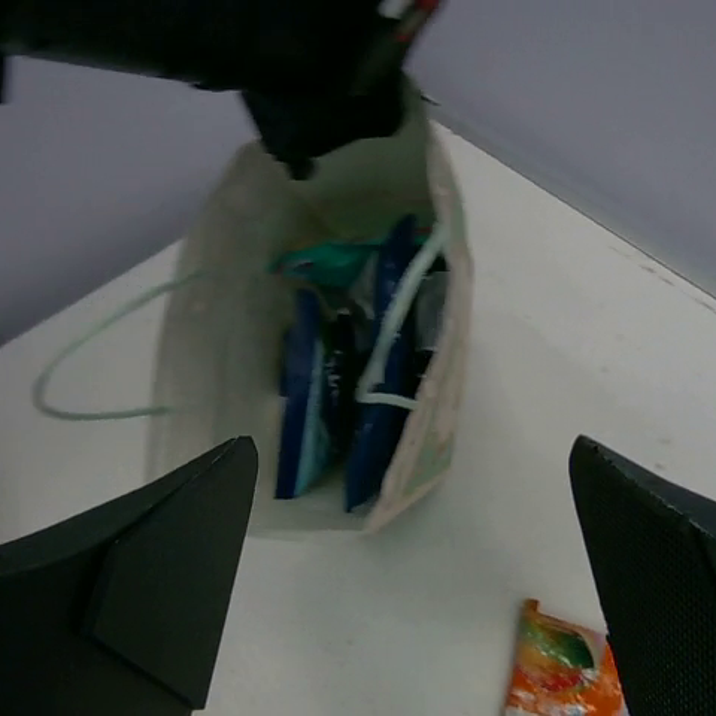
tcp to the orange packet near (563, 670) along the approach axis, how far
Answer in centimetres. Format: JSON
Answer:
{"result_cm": 2.0}
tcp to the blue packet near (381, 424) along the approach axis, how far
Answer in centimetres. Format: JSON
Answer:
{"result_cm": 11.4}
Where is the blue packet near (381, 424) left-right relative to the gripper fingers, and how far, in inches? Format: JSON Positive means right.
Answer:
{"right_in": -0.7}
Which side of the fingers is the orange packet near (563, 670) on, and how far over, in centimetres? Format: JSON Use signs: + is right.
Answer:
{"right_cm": 10.9}
